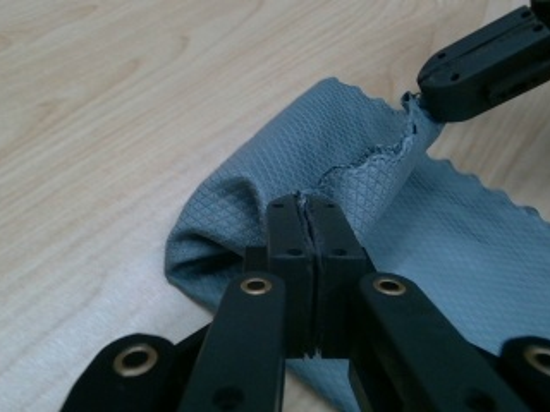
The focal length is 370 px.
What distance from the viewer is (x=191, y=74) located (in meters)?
0.20

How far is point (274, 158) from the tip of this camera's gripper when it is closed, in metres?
0.03

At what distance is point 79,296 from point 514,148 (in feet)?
0.69

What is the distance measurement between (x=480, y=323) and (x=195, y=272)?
98 mm

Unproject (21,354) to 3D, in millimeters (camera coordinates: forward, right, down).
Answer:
(117, -82, 48)

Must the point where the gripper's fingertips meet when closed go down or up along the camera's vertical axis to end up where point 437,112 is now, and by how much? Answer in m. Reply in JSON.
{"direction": "up", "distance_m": 0.040}

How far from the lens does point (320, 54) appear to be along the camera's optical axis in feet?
0.72

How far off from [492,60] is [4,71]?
0.22 metres

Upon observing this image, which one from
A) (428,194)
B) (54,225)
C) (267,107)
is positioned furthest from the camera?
(267,107)

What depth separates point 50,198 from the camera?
0.487ft

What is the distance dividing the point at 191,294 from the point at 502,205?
14.1 centimetres

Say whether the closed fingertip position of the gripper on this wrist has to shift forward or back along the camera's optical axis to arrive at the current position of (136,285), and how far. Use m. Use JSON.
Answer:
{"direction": "forward", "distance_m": 0.020}

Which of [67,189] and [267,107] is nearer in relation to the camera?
[67,189]

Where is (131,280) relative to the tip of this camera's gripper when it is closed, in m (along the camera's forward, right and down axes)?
(0.021, -0.058, 0.020)

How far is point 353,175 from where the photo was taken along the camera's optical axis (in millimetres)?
113

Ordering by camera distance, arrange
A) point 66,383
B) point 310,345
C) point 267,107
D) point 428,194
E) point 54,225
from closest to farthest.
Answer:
point 310,345, point 66,383, point 54,225, point 428,194, point 267,107

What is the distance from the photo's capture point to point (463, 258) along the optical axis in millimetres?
150

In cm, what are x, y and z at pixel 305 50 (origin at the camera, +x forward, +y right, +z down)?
(21.9, 1.7, -9.1)

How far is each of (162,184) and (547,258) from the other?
165 mm

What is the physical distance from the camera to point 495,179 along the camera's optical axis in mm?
180

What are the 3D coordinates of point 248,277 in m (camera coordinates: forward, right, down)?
(0.075, -0.005, 0.014)

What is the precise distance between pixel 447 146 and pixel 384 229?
0.07 meters

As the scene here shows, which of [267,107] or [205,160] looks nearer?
[205,160]

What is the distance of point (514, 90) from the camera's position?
13.2 centimetres

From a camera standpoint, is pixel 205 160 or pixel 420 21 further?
pixel 420 21

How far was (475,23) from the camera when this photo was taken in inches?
10.04

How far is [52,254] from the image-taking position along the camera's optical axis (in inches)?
5.35
